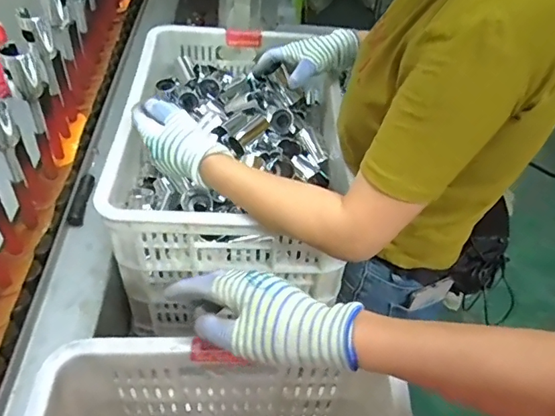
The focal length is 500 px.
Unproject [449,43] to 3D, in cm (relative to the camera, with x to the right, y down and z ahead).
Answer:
(15.8, -15.1, 45.8)

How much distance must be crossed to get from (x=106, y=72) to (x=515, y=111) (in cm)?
87.6

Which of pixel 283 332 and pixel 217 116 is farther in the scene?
pixel 217 116

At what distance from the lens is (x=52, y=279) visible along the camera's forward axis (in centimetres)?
72.3

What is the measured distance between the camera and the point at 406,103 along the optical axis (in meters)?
0.506

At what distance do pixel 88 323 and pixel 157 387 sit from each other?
0.163 metres

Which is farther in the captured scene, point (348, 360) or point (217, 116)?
point (217, 116)

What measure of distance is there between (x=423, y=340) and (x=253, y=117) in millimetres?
573

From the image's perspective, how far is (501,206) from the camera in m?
0.870

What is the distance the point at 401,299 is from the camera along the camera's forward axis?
0.794 metres

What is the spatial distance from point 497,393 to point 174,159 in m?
0.455

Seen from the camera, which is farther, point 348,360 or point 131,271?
point 131,271

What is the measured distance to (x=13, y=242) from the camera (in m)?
0.693

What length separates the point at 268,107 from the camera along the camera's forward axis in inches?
35.31

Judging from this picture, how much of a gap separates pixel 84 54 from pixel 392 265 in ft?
2.315

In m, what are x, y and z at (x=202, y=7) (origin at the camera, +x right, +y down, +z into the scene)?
(-0.288, -0.768, 1.935)

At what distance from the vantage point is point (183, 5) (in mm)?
1934

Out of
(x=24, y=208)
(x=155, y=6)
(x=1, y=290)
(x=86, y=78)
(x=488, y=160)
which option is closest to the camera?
(x=488, y=160)

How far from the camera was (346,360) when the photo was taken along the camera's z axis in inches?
16.20

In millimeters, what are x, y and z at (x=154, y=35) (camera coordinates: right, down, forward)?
(-232, -326, 958)

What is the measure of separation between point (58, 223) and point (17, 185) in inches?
4.92

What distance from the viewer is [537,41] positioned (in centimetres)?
45.4

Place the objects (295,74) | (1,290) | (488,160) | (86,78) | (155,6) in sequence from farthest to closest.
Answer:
(155,6) → (86,78) → (295,74) → (1,290) → (488,160)
